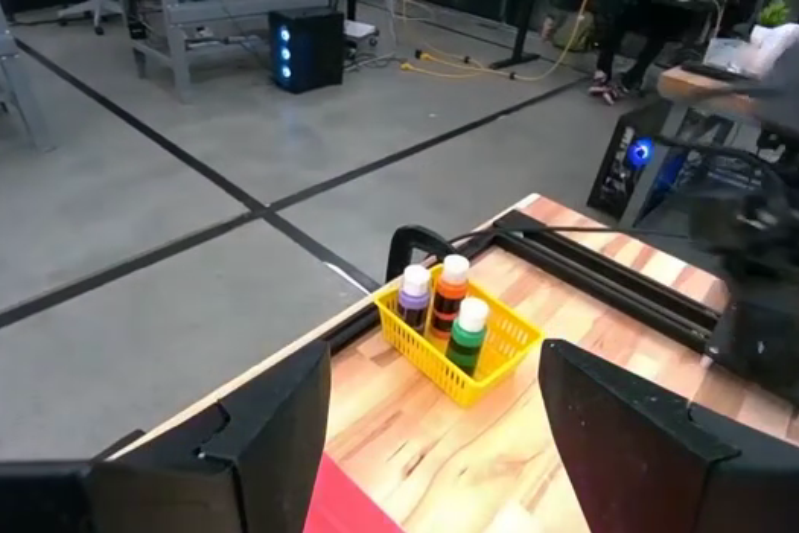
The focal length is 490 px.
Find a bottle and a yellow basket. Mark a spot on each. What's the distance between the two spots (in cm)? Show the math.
Bottle: pixel (467, 335), depth ≈ 47.6 cm
Yellow basket: pixel (512, 340), depth ≈ 54.6 cm
Offset across the image ≈ 6.0 cm
Depth offset = 54.6 - 47.6 = 7.0 cm
Distance = √(offset across the image² + depth offset²) = √(6.0² + 7.0²) = 9.2 cm
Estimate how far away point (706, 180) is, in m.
2.429
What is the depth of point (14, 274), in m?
1.830
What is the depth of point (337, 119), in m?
3.259
